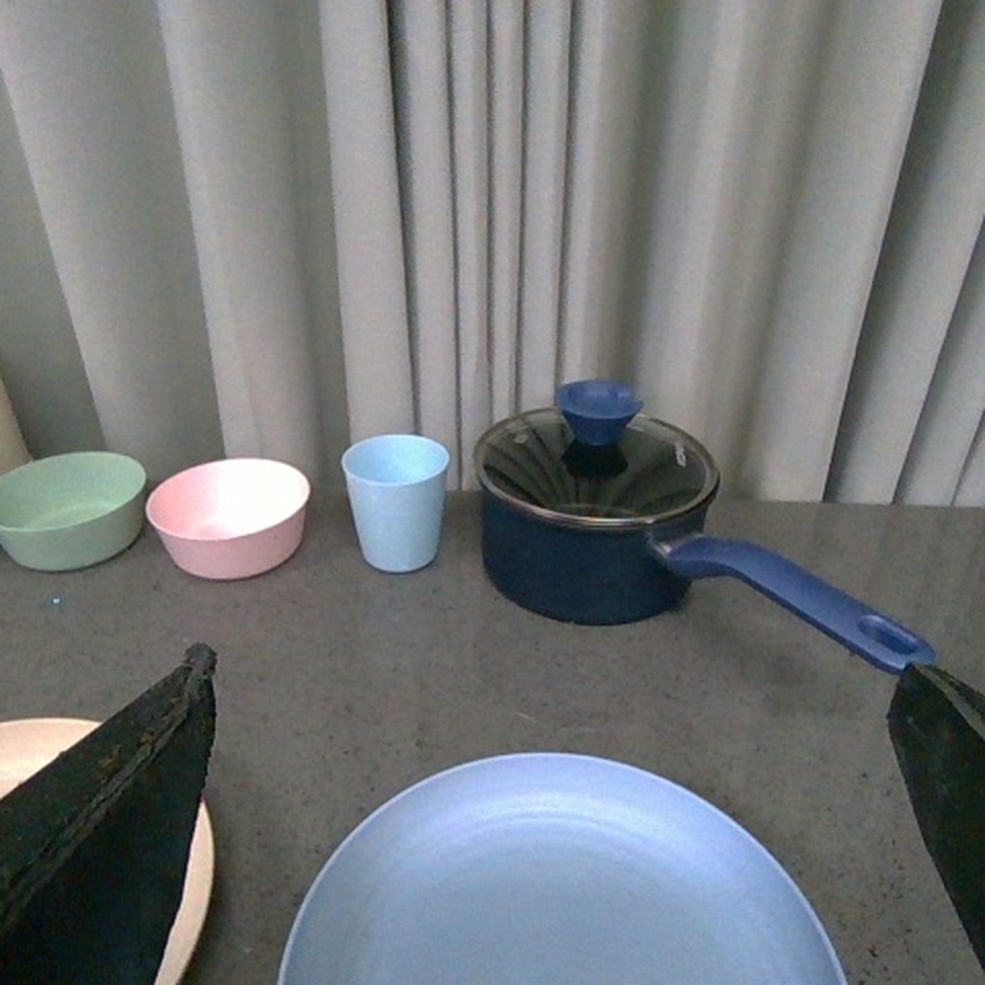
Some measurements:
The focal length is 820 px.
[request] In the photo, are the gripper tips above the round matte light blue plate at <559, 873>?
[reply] yes
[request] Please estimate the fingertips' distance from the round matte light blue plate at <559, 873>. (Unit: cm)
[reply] 32.0
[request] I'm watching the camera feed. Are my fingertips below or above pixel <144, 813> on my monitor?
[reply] above
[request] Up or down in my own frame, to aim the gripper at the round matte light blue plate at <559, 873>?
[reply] down
